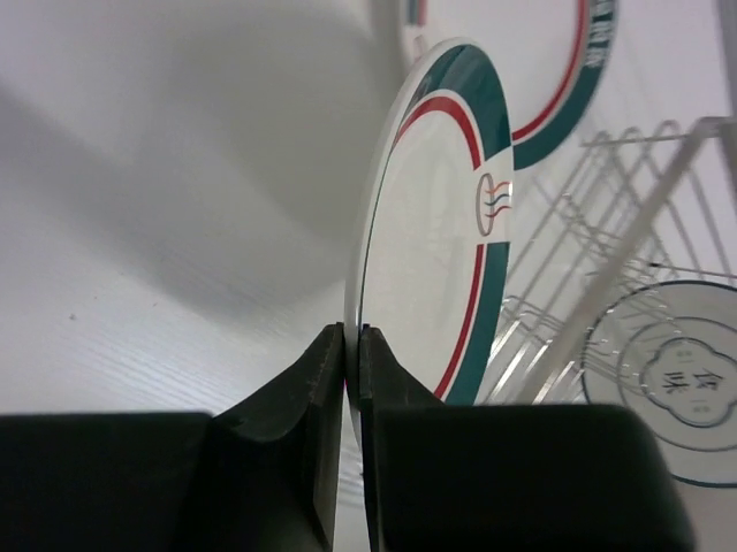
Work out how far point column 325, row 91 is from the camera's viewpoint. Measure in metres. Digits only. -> 0.264
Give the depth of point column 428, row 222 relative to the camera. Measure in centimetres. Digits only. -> 22.0
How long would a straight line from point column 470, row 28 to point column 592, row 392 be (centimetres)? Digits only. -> 38.2
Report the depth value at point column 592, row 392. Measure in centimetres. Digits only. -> 47.9
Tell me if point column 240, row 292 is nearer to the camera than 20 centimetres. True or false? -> False.
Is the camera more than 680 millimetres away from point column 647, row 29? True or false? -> False.
